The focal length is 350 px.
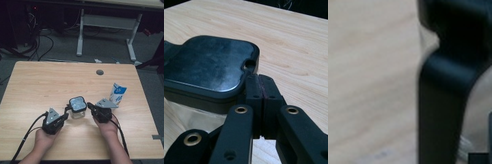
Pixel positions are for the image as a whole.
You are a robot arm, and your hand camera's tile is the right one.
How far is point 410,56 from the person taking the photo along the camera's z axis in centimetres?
24.3

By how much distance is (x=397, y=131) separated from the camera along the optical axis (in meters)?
0.189

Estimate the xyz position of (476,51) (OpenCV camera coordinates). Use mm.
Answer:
(23, -10, 117)

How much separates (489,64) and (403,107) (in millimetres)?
94

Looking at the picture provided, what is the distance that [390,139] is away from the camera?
185 millimetres

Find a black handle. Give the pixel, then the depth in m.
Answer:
[438, 123], 0.124 m

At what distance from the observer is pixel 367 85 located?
0.222 m

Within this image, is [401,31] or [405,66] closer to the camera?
[405,66]

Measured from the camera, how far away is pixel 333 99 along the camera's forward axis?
0.213m

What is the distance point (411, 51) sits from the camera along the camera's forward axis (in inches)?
9.76

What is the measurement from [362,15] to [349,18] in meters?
0.010

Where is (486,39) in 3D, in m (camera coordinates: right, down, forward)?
(0.025, -0.014, 0.113)

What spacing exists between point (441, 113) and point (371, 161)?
0.220 ft

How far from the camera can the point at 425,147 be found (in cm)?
13.6

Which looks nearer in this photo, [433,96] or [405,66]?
[433,96]

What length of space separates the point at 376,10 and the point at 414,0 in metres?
0.035

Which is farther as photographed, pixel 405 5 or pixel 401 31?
pixel 405 5

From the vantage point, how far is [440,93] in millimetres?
116
